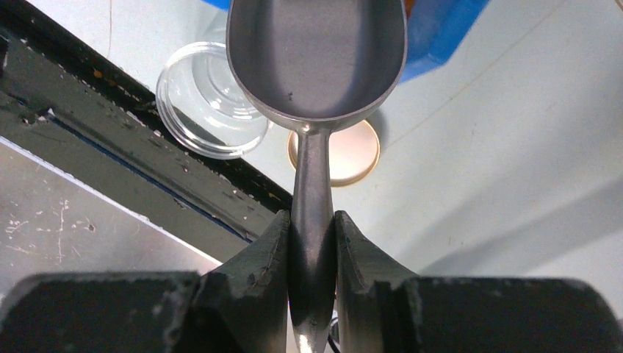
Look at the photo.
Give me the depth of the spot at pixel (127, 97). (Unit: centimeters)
30.4 cm

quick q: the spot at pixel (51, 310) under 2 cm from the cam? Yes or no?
No

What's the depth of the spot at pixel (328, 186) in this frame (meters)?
0.129 m

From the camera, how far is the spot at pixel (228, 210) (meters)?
0.361 m

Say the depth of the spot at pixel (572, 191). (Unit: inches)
12.4 in

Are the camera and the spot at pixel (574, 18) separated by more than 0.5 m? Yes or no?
No

